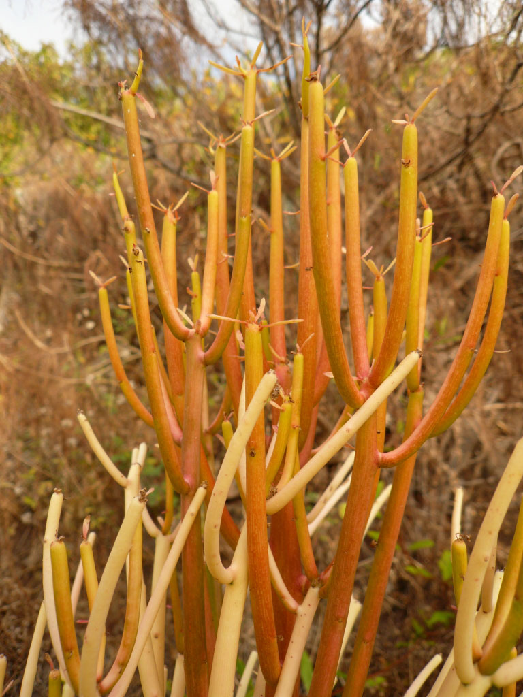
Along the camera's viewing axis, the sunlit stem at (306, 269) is 16.3 inches out.
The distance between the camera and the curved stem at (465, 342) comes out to 14.6 inches.
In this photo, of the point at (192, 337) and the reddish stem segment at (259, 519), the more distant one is the point at (192, 337).
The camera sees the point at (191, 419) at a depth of 15.1 inches.
